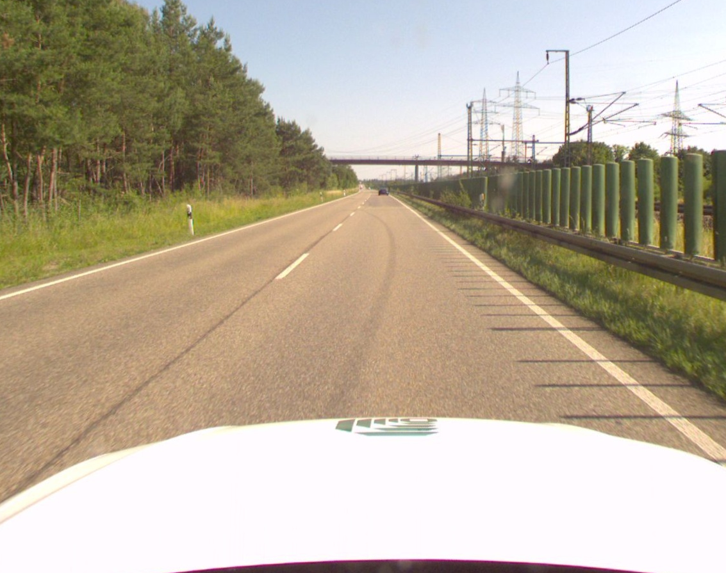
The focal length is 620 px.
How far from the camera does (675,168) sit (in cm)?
781

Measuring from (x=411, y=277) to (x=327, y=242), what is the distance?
710 cm

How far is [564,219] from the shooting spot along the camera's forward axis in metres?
12.6

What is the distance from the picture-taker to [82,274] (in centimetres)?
1178

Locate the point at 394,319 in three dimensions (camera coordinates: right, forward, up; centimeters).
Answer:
(38, 745, -35)

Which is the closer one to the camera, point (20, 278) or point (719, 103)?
point (20, 278)

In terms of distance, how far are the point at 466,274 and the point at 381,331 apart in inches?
179

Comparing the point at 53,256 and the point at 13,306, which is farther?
the point at 53,256

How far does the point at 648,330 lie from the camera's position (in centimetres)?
608

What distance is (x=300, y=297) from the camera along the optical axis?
29.1 ft

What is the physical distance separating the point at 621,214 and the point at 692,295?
2.57m

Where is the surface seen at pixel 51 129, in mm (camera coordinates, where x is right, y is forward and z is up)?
(-9793, 19280, 4888)

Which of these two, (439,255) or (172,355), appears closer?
(172,355)

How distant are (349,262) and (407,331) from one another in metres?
6.06

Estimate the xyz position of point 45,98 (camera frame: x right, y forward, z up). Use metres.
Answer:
(-9.98, 19.14, 5.84)

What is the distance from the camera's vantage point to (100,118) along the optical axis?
21790 millimetres

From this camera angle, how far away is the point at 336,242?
17466mm

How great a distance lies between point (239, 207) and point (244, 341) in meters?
29.3

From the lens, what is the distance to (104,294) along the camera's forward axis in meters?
9.57

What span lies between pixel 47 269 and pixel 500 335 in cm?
1019

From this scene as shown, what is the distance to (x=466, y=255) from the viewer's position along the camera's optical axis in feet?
45.7

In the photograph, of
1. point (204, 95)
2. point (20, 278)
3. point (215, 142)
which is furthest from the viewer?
point (204, 95)

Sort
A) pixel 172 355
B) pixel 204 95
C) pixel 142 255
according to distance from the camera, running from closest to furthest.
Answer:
pixel 172 355 < pixel 142 255 < pixel 204 95
